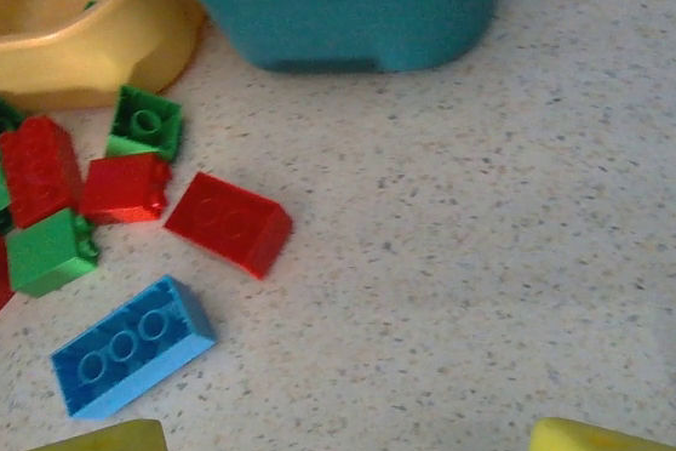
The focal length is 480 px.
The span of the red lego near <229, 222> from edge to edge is 3.2 cm.
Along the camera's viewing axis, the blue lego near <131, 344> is 20.6 cm out.
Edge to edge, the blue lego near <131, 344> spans 3.6 cm.
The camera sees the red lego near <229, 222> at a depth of 20.7 cm.
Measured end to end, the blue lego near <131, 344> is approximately 6.7 cm.
